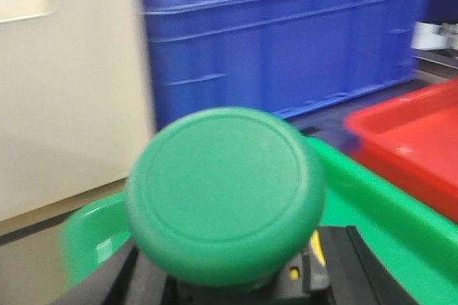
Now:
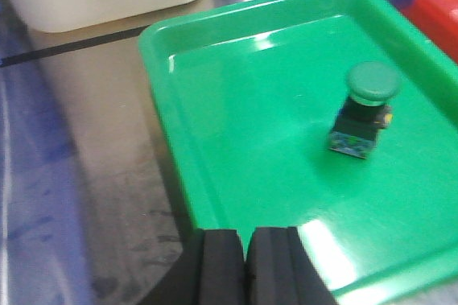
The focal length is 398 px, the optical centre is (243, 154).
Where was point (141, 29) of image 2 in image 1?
[72, 213]
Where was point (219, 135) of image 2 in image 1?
out of view
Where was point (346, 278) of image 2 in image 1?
out of view
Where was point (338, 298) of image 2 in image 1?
out of view
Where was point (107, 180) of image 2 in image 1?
out of view
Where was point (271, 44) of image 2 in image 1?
hidden
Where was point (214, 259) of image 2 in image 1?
on the gripper
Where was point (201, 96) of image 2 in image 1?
hidden
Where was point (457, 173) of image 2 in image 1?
out of view
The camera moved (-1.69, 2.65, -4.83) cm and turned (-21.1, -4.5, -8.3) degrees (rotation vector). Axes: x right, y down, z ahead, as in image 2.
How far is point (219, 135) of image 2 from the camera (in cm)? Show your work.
Match in image 1: out of view, so can't triangulate
Depth by eye ≈ 34.4 cm
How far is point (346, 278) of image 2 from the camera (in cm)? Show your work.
Match in image 1: out of view, so can't triangulate
Depth by eye ≈ 26.4 cm
